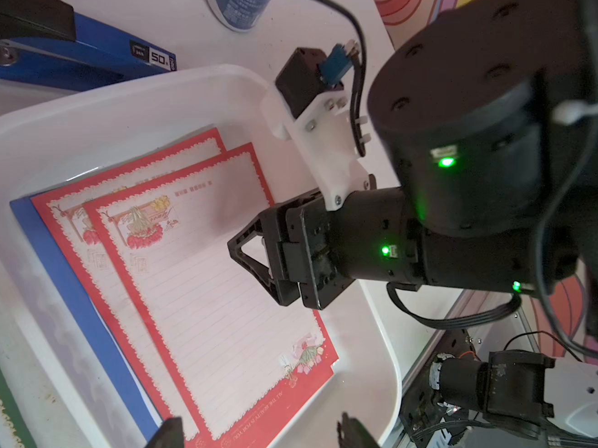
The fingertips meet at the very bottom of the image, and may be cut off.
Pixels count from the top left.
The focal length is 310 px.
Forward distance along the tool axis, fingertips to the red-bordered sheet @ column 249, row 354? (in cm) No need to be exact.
Around 17 cm to go.
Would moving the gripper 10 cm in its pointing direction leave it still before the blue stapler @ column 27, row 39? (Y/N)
Y.
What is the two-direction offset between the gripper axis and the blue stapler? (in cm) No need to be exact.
Approximately 16 cm to the left and 12 cm up.
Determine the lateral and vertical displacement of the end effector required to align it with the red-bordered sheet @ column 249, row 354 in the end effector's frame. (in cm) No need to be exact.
To line the gripper up with the red-bordered sheet @ column 249, row 354 in its own frame, it should move 1 cm to the left and 13 cm down.
